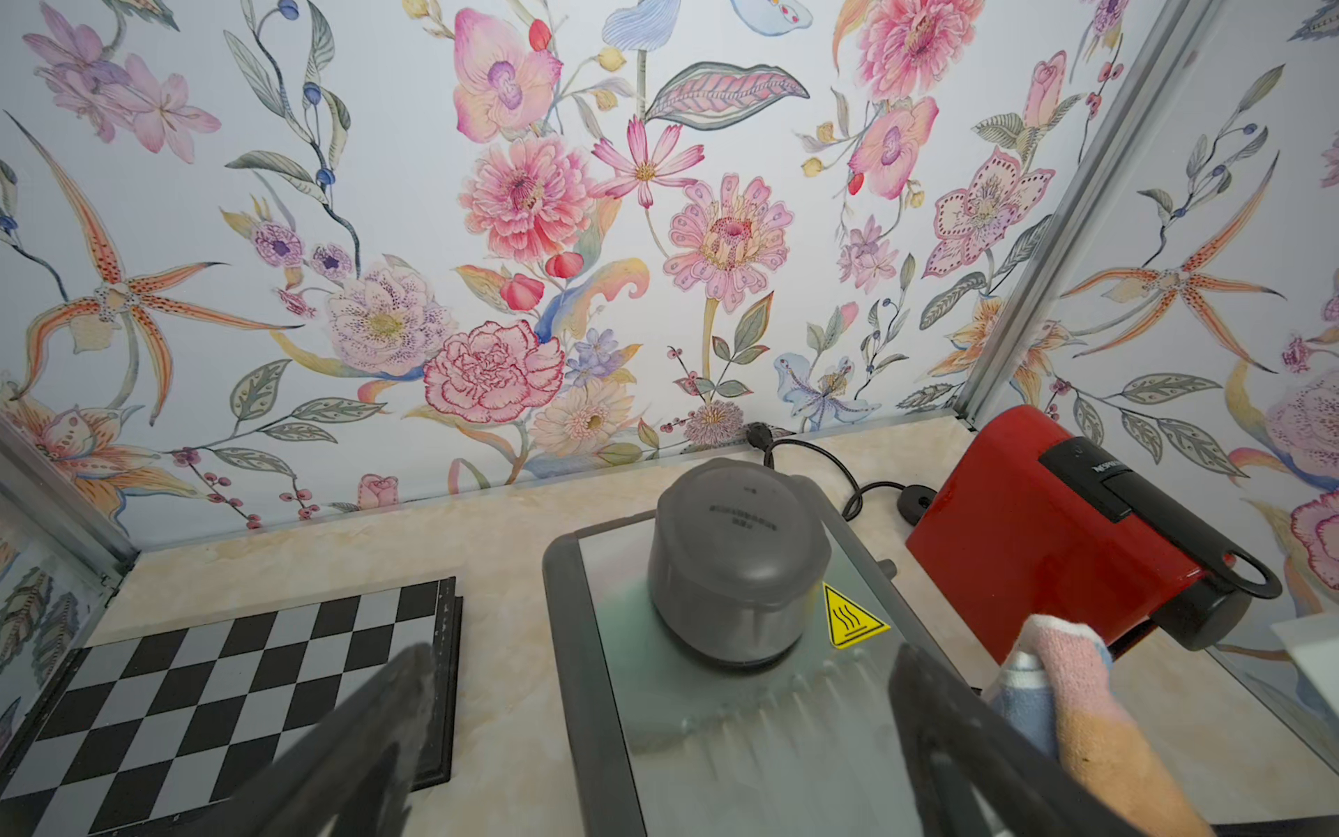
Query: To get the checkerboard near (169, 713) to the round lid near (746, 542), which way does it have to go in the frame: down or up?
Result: up
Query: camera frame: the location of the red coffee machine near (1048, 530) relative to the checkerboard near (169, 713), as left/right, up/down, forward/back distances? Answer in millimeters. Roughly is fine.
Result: right by 743 millimetres; up by 128 millimetres; forward by 43 millimetres
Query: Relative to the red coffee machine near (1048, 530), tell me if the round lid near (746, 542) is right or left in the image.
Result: left
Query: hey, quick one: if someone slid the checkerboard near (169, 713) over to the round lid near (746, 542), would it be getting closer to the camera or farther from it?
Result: closer
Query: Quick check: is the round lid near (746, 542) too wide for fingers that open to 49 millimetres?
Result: yes
